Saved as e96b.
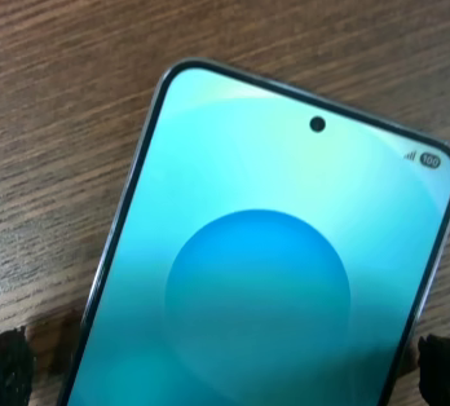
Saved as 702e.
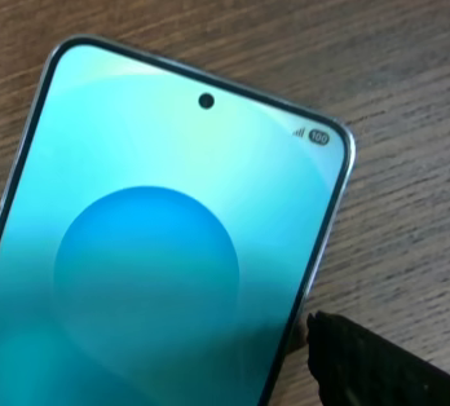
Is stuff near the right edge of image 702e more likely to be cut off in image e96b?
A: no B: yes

B

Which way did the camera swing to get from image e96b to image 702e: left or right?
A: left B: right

B

